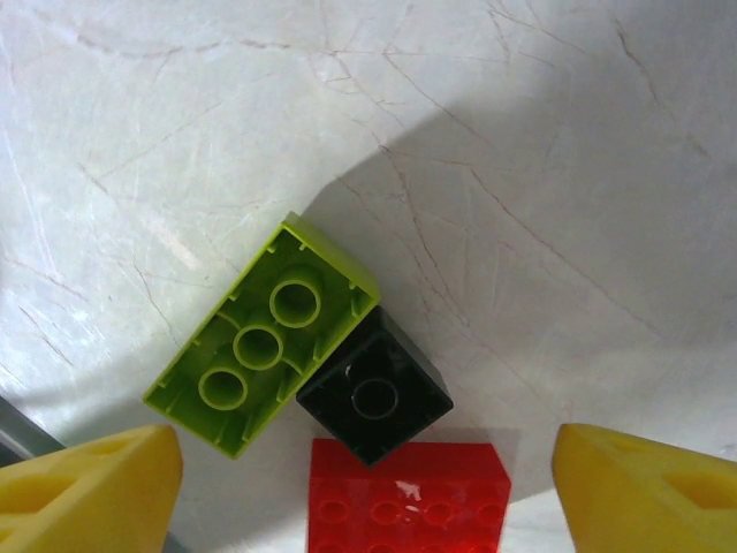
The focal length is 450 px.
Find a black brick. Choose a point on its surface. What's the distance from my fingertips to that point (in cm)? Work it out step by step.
Where the fingertips would meet: at (365, 449), depth ≈ 9.3 cm
Black brick: at (374, 398), depth ≈ 12.6 cm
Forward = object depth - fingertip depth = 12.6 - 9.3 = 3.3 cm
Right of the fingertips ≈ 0.3 cm
Down from the fingertips ≈ -0.2 cm
Distance = √(forward² + right² + down²) = √(3.3² + 0.3² + (-0.2)²) = 3.3 cm
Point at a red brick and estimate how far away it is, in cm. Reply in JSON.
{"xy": [409, 507], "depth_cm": 13.9}
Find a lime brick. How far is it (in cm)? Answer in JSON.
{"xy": [263, 339], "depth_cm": 12.6}
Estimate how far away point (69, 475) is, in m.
0.069
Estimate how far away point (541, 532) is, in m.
0.171
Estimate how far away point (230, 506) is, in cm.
16.0
